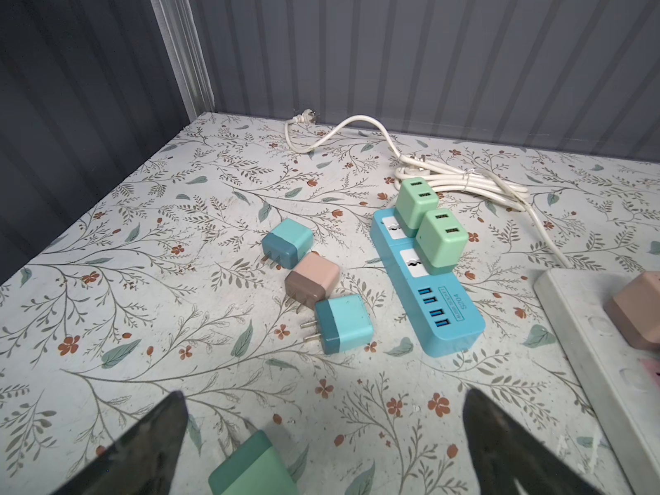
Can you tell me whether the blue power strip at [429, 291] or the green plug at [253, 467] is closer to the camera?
The closer one is the green plug.
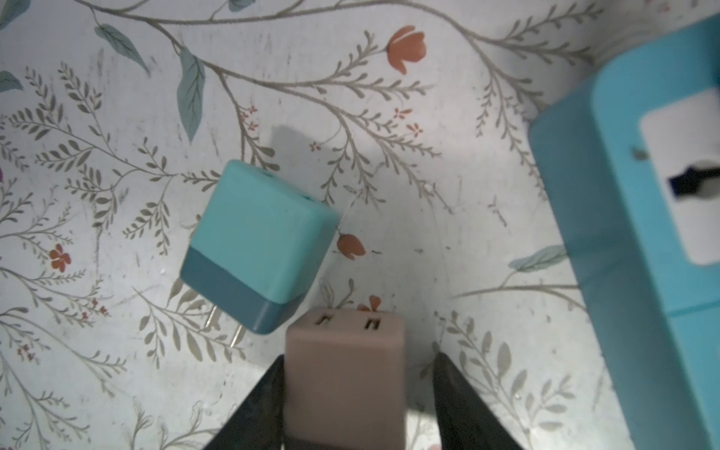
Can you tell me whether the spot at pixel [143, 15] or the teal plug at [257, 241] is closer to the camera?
The closer one is the teal plug at [257, 241].
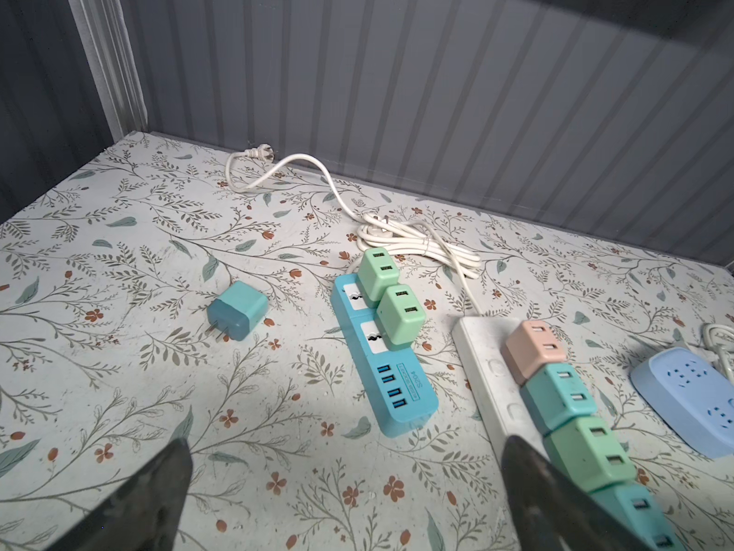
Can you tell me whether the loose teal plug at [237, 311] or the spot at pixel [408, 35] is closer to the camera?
The closer one is the loose teal plug at [237, 311].
